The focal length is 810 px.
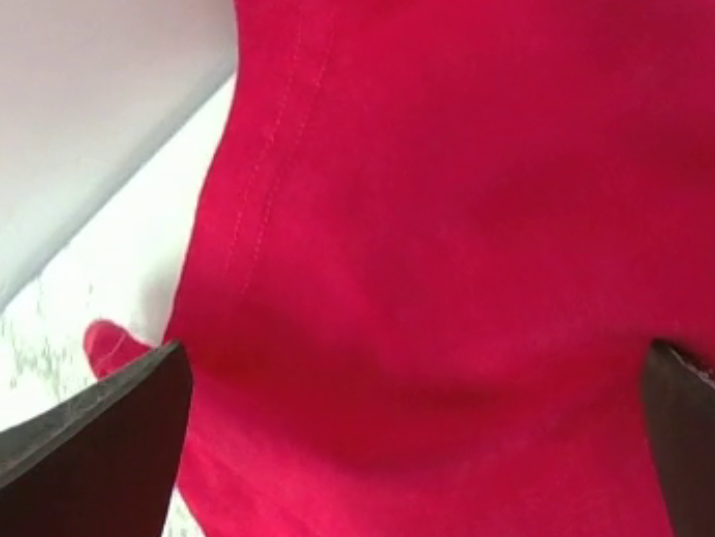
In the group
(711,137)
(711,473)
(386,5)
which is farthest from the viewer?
(386,5)

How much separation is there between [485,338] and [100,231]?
0.420ft

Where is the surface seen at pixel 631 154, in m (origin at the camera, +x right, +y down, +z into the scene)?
(0.052, -0.022, 0.151)

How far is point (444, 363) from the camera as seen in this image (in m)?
0.173

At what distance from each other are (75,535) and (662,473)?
94 millimetres

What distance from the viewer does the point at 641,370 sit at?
0.497ft

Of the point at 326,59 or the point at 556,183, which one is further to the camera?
the point at 326,59

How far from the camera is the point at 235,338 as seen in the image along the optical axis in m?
0.200

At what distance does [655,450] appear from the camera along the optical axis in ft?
0.462

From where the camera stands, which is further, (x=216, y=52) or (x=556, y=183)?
(x=216, y=52)

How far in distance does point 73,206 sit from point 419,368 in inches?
4.57

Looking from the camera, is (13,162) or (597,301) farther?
(13,162)

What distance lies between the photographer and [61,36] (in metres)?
0.171

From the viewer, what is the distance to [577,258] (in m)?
0.155

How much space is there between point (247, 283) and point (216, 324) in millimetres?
14

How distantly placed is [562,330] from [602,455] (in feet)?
0.086

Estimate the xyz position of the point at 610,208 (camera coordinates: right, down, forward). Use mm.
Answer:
(49, -12, 153)

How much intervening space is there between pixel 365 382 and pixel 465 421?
25 mm

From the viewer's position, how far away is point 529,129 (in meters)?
0.161

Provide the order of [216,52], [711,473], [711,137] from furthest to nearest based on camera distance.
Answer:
1. [216,52]
2. [711,137]
3. [711,473]

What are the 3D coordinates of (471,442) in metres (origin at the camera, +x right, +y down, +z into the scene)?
(0.024, 0.037, 0.171)

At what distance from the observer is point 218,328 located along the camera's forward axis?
0.202m

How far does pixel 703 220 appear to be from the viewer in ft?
0.474
